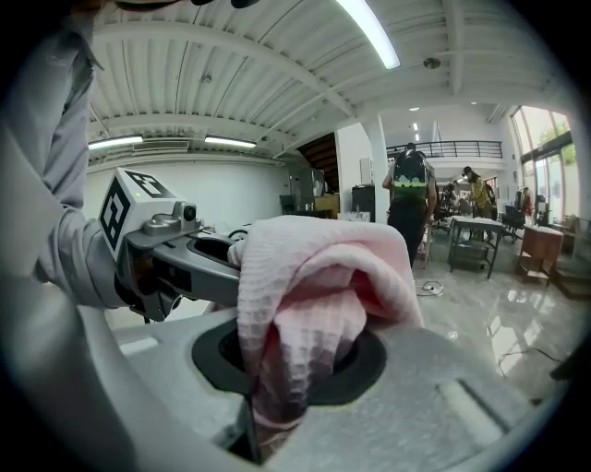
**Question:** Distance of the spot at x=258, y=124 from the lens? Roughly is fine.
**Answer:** Roughly 255 centimetres from the viewpoint.

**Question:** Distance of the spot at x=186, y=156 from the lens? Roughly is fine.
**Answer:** Roughly 265 centimetres from the viewpoint.

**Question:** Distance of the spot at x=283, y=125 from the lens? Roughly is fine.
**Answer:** Roughly 272 centimetres from the viewpoint.

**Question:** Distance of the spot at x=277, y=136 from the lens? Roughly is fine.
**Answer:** Roughly 303 centimetres from the viewpoint.

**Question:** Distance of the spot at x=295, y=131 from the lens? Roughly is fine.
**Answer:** Roughly 303 centimetres from the viewpoint.

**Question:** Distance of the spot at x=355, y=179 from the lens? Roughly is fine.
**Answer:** Roughly 324 centimetres from the viewpoint.

